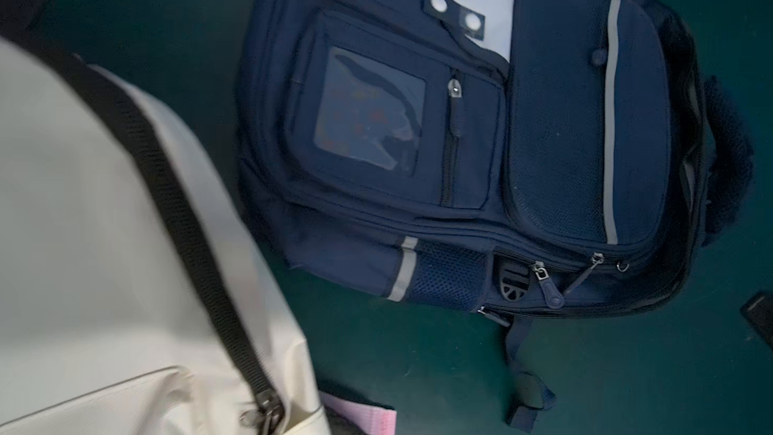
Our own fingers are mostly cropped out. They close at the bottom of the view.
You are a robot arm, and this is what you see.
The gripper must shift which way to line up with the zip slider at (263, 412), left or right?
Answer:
left
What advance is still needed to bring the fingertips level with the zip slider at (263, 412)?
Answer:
~57 mm
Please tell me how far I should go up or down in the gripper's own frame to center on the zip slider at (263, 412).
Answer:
65 mm down
